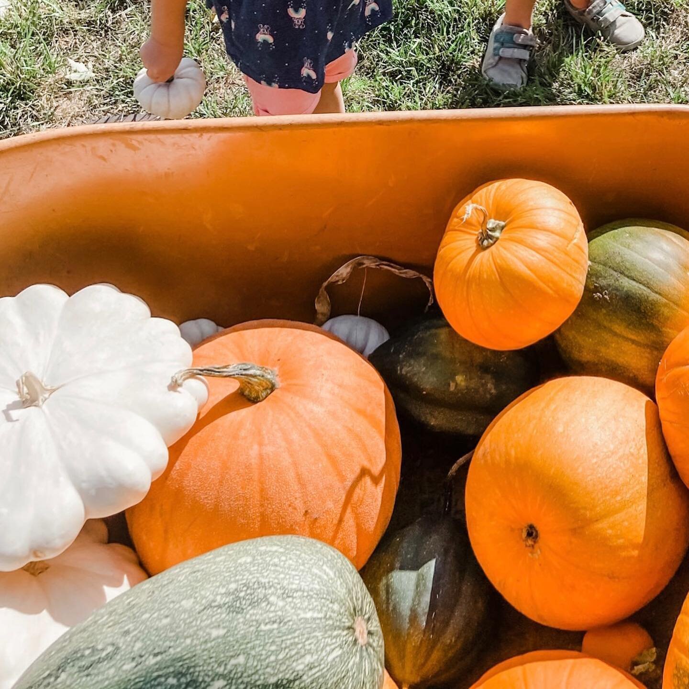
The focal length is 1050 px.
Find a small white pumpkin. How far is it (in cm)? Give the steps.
Position in the image: (172, 91)
Edges: (137, 100), (205, 82)
Apparent size = sqrt((205 - 137)^2 + (100 - 82)^2) = 70 px
True size: about 8.8 cm
Depth = focal length * true size / apparent size = 1050 * 8.8 / 70 = 132.0 cm
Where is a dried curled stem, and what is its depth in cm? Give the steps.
Position in the image: (350, 269)
Edges: (318, 293), (427, 276)
Apparent size = sqrt((427 - 318)^2 + (293 - 276)^2) = 110 px
True size: about 11.4 cm
Depth = focal length * true size / apparent size = 1050 * 11.4 / 110 = 108.8 cm
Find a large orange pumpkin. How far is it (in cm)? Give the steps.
Position in the image: (278, 452)
Edges: (137, 550), (381, 382)
Apparent size = sqrt((381 - 137)^2 + (550 - 382)^2) = 296 px
True size: about 26.3 cm
Depth = focal length * true size / apparent size = 1050 * 26.3 / 296 = 93.3 cm
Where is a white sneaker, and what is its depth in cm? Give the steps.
Position in the image: (508, 55)
Edges: (500, 88), (515, 26)
Apparent size = sqrt((515 - 500)^2 + (88 - 26)^2) = 64 px
True size: about 9.2 cm
Depth = focal length * true size / apparent size = 1050 * 9.2 / 64 = 150.9 cm
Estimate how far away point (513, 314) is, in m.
0.920
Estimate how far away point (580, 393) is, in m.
0.918
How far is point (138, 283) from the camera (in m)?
1.090
